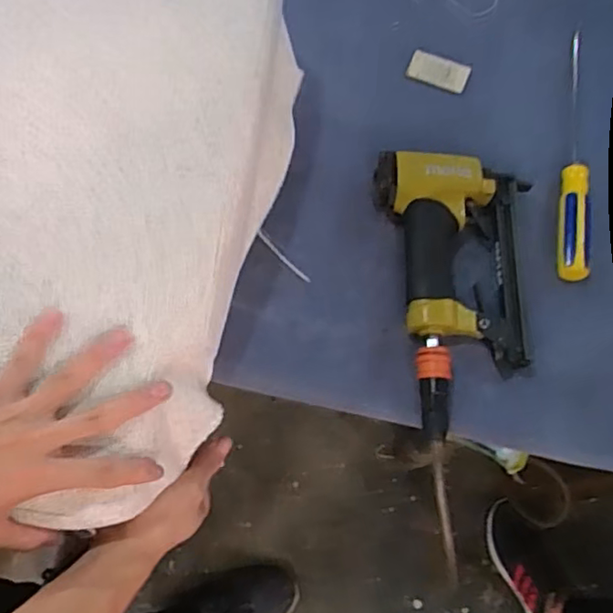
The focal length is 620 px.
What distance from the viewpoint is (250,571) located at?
3.803 feet

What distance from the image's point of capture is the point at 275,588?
110.9cm

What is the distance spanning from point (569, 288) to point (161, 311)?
362 mm

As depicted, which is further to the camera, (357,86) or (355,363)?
(357,86)

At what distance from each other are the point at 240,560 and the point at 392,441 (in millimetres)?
377

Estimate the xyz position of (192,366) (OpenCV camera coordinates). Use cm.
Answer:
(-9.2, 4.8, 49.9)

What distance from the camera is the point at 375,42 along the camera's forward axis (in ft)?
2.160

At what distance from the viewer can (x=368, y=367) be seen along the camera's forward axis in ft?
1.752

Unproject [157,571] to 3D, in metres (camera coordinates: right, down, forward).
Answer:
(-0.285, 0.506, 1.176)

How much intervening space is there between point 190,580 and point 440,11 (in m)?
1.045

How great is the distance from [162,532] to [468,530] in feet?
2.949

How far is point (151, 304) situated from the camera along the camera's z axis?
466mm

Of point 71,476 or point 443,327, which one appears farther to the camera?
point 443,327

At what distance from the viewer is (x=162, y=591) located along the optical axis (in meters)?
1.164

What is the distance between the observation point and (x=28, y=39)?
1.604 feet

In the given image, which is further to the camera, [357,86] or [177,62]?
[357,86]

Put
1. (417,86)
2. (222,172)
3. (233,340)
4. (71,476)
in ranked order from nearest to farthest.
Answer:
(71,476)
(222,172)
(233,340)
(417,86)

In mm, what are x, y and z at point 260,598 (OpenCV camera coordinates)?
(-82, 521, 1098)

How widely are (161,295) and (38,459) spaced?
0.142 m

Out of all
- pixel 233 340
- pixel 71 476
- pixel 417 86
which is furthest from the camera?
pixel 417 86

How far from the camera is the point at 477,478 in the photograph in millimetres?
1257

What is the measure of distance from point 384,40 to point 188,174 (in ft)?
1.030

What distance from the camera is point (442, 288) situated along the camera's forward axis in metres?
0.559
